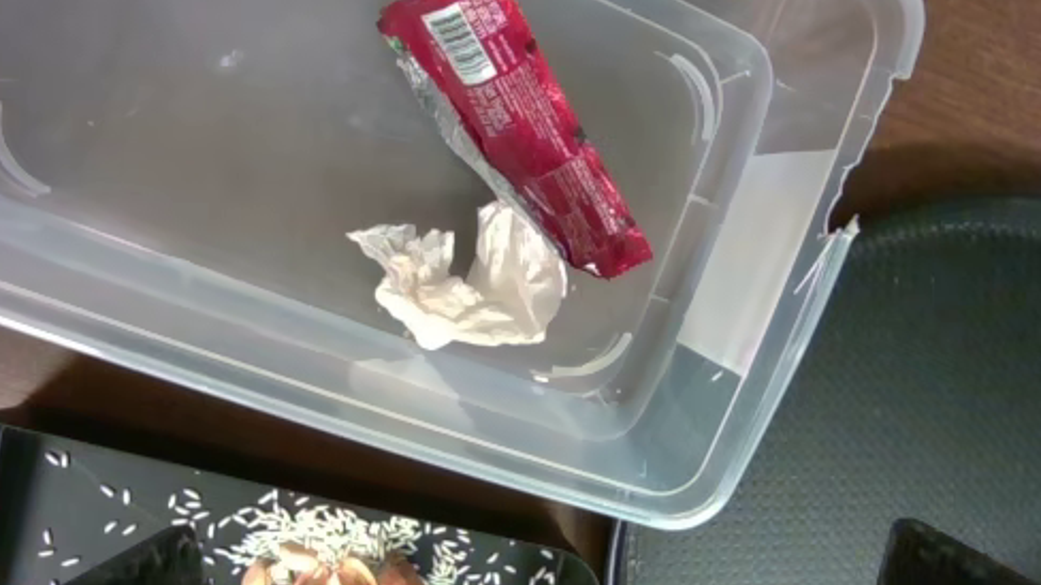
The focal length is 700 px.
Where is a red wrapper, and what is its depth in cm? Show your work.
Position in the image: (455, 26)
Opposite edges: (469, 159), (568, 105)
Size in the image = sqrt((568 - 469)^2 + (159 - 105)^2) = 113 px
Actual size ≈ 4.4 cm
Depth = focal length * actual size / size in the image = 700 * 4.4 / 113 = 27.3 cm
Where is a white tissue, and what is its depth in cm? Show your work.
Position in the image: (493, 310)
Opposite edges: (376, 299), (562, 263)
Size in the image = sqrt((562 - 376)^2 + (299 - 263)^2) = 189 px
Actual size ≈ 7.7 cm
Depth = focal length * actual size / size in the image = 700 * 7.7 / 189 = 28.5 cm
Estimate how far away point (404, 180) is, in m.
0.293
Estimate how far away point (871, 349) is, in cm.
33.2
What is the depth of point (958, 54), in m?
0.320
